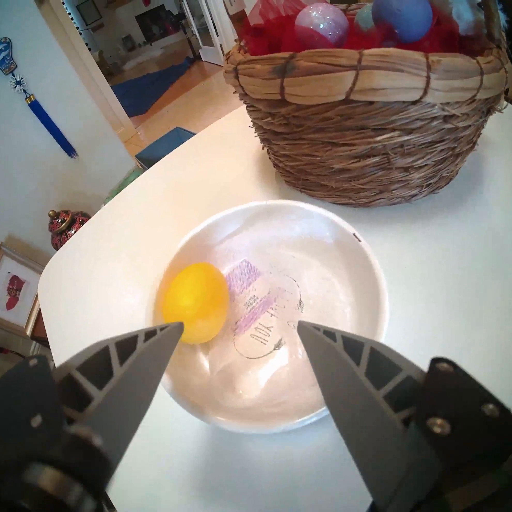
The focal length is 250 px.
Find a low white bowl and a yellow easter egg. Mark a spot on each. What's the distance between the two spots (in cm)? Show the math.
Low white bowl: pixel (371, 287), depth ~ 13.4 cm
Yellow easter egg: pixel (193, 308), depth ~ 14.9 cm
Gap in the image plane ~ 10.2 cm
Depth gap = 14.9 - 13.4 = 1.5 cm
Straight-line distance = sqrt(gap in the image plane**2 + depth gap**2) = sqrt(10.2**2 + 1.5**2) = 10.3 cm
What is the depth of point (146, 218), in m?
0.293
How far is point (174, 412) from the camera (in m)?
0.166
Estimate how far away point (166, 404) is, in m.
0.171
